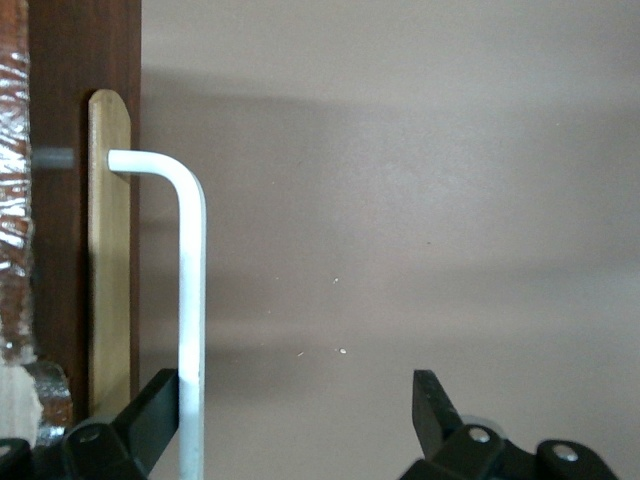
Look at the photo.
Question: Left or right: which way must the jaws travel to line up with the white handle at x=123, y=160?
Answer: Left, judging by the image.

